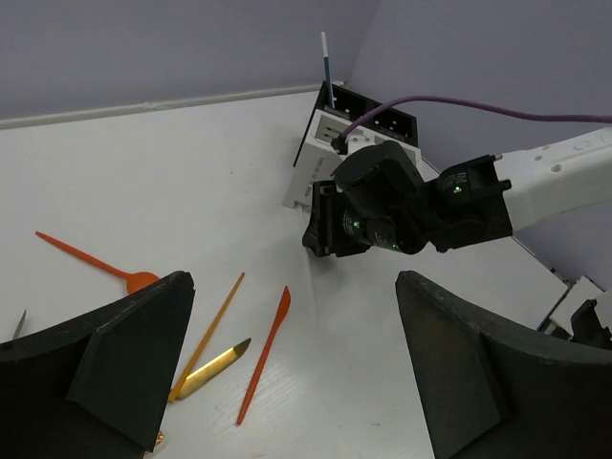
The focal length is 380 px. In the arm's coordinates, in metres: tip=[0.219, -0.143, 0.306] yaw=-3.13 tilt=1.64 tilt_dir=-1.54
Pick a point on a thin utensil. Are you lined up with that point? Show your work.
Thin utensil: pixel (285, 300)
Spot straight below the gripper: (211, 454)
Gap right in the image ≈ 0.066 m
Gap up in the image ≈ 0.187 m
Image right, in the arm's axes = (cos(yaw), sin(yaw)) = (cos(-3.13), sin(-3.13)) = (-1.000, -0.012)
Image up, in the arm's axes = (-sin(yaw), cos(yaw)) = (0.012, -1.000)
Move = gap right × image right + gap up × image up = 0.066 × (-1.000, -0.012) + 0.187 × (0.012, -1.000) = (-0.064, -0.188) m
Goal = tip + move = (0.219, -0.143) + (-0.064, -0.188) = (0.155, -0.331) m
Distance to move = √((-0.064)² + (-0.188)²) = 0.199 m
Lined up (within 0.02 m)? 0.199 ≥ 0.02, so no
